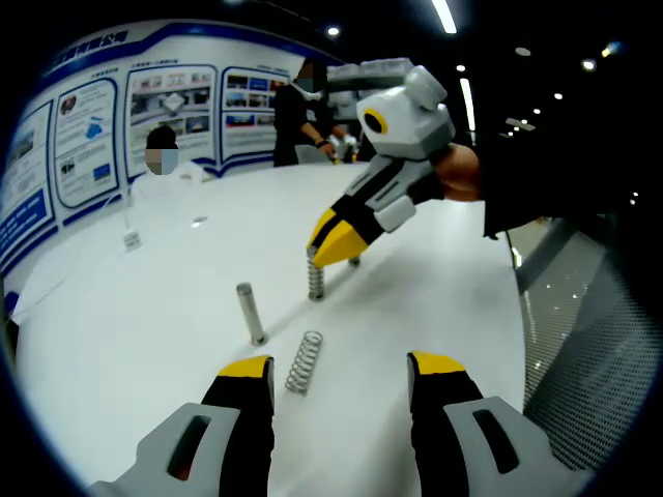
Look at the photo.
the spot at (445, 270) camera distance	28 cm
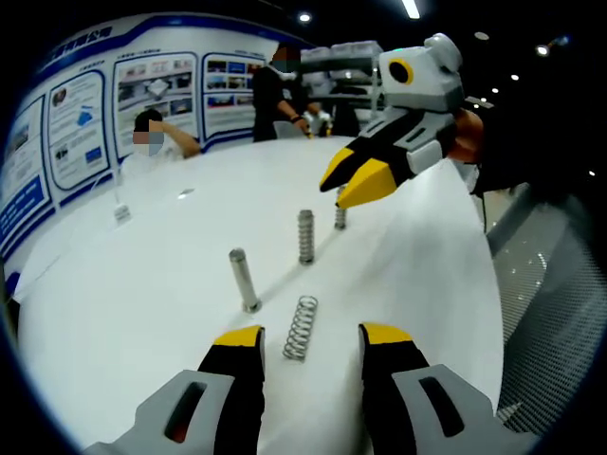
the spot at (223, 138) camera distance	208 cm
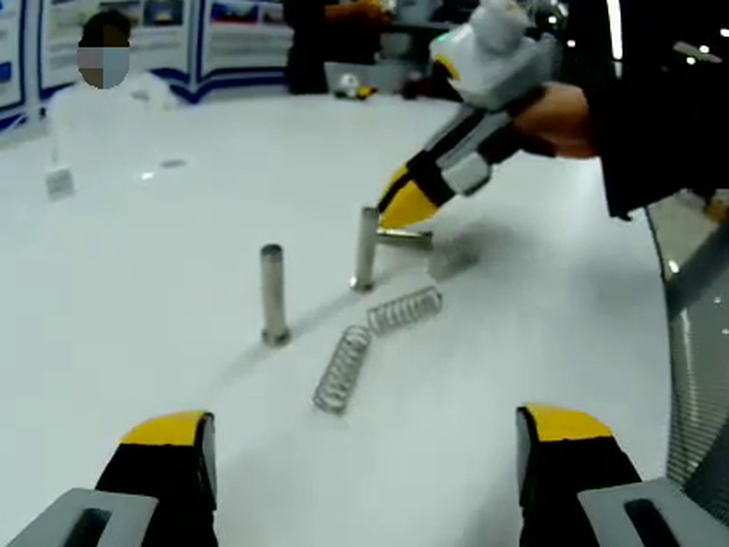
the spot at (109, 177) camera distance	40 cm
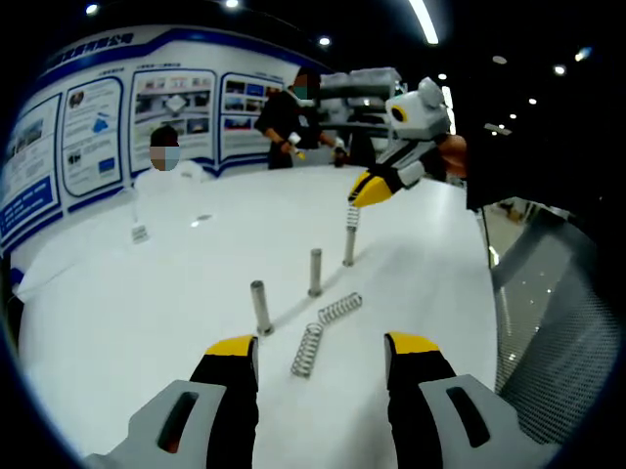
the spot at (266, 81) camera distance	203 cm
